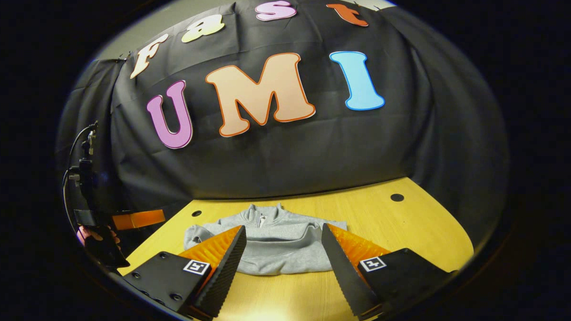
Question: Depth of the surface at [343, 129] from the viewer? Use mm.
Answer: I'd estimate 511 mm.

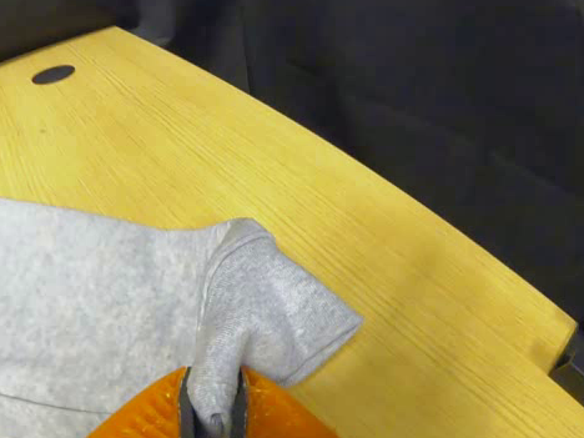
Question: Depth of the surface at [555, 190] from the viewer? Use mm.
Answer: I'd estimate 518 mm.

